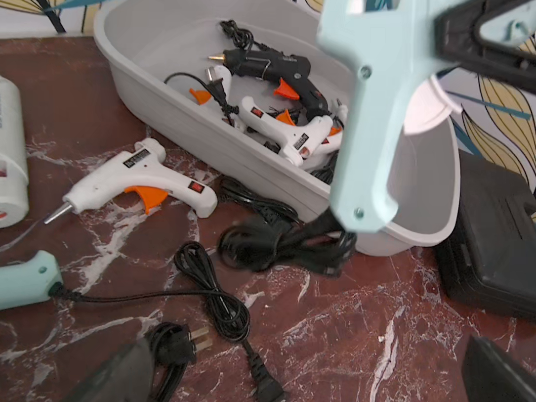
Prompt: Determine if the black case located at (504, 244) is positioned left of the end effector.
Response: No

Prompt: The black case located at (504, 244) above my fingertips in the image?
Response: Yes

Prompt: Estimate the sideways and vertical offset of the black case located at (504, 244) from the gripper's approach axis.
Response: Right by 26.5 centimetres / down by 20.1 centimetres

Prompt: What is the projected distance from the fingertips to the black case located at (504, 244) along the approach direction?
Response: Around 28.7 centimetres

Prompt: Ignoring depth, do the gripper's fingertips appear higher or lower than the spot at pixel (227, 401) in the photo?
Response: Higher

